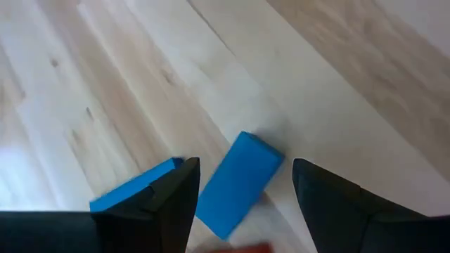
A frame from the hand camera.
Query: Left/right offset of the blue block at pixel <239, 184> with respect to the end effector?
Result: left: 0.3 cm
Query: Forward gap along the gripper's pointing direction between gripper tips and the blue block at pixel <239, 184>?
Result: 1.7 cm
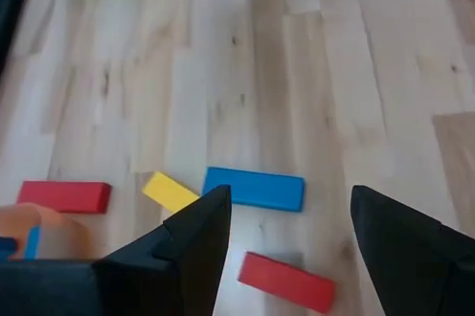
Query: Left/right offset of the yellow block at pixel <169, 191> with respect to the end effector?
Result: left: 9.9 cm
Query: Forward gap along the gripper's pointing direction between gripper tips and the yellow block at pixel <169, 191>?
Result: 15.9 cm
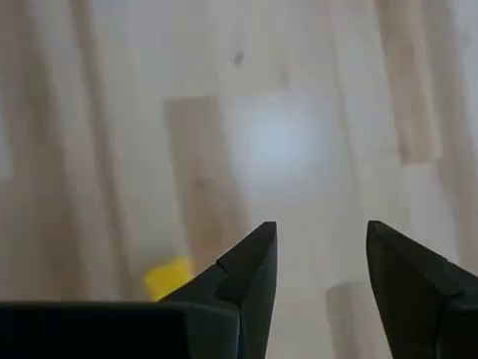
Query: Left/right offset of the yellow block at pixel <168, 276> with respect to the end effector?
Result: left: 8.1 cm
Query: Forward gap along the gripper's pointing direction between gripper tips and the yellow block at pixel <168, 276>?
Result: 6.2 cm
